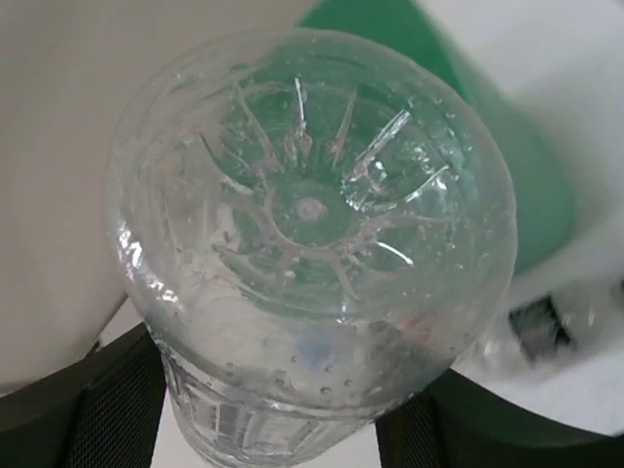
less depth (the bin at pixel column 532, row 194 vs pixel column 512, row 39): bin at pixel column 532, row 194
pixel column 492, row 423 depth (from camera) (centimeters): 7.4
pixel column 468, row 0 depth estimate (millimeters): 600
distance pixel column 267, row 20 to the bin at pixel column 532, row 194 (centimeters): 43.3
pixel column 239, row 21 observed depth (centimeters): 65.7
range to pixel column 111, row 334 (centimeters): 101.4
